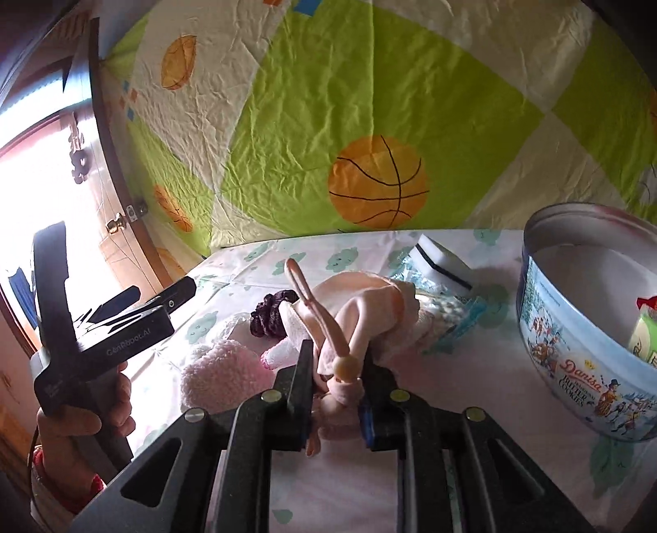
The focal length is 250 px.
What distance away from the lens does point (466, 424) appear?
6.2 centimetres

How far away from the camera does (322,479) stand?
4.80 inches

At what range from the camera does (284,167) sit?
0.357m

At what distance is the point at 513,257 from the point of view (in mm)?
246

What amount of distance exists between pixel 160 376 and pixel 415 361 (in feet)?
0.947

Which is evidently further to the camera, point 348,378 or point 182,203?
point 182,203

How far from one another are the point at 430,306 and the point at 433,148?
20.6cm

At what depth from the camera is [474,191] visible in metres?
0.286

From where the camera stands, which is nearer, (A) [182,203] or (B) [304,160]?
(B) [304,160]

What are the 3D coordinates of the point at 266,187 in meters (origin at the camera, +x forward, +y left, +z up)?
(0.396, 0.110, 0.160)

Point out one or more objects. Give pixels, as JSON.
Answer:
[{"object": "round cookie tin", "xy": [591, 361]}]

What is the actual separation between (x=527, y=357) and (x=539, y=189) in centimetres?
24.6

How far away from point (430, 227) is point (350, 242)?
0.426 ft

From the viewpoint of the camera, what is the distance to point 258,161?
36.7cm

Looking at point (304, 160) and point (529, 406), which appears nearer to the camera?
point (529, 406)

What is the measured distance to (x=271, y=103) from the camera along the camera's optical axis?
29.3 centimetres

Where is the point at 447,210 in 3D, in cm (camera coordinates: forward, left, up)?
(32.3, -16.6, 10.3)

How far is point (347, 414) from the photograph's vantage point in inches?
3.49
